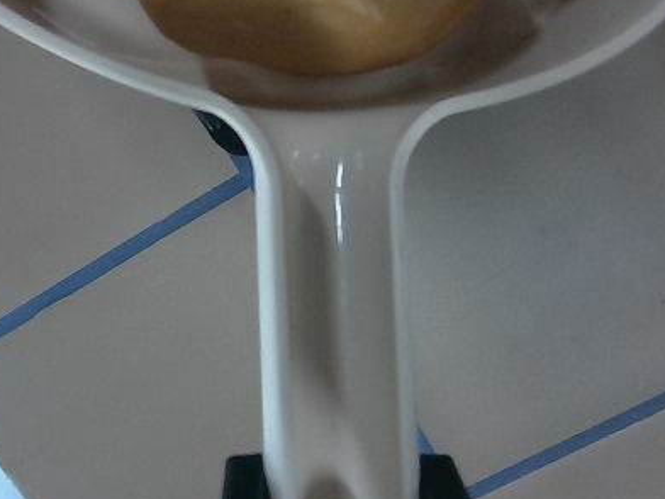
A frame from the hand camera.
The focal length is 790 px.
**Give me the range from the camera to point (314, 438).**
Roughly 147mm

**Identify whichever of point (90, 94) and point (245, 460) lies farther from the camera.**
Point (90, 94)

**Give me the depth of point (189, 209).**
Roughly 440mm

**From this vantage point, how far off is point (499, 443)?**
Roughly 478mm

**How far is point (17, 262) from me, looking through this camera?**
Roughly 448mm

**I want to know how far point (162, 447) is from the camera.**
Roughly 480mm

